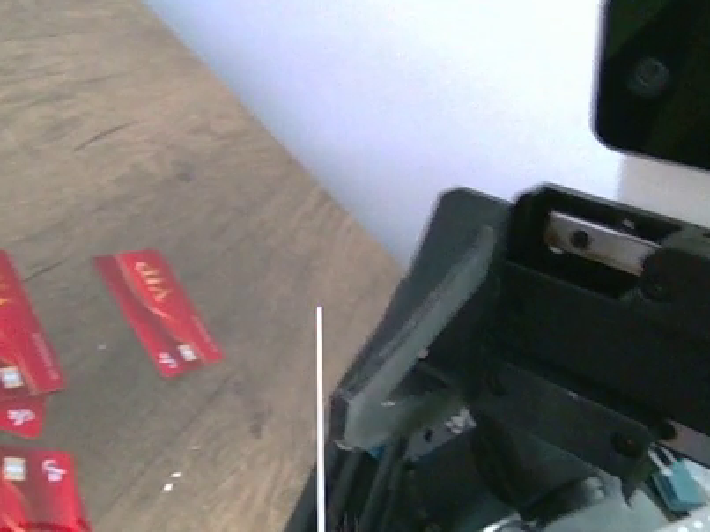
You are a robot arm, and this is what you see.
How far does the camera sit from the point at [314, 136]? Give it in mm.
About 711 mm from the camera.
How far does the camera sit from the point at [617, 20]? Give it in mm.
About 156 mm from the camera.
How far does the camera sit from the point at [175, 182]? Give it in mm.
About 508 mm from the camera.
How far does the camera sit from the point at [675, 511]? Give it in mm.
About 787 mm from the camera.
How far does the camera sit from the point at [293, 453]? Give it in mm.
About 419 mm from the camera.
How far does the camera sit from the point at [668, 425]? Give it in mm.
About 185 mm from the camera.
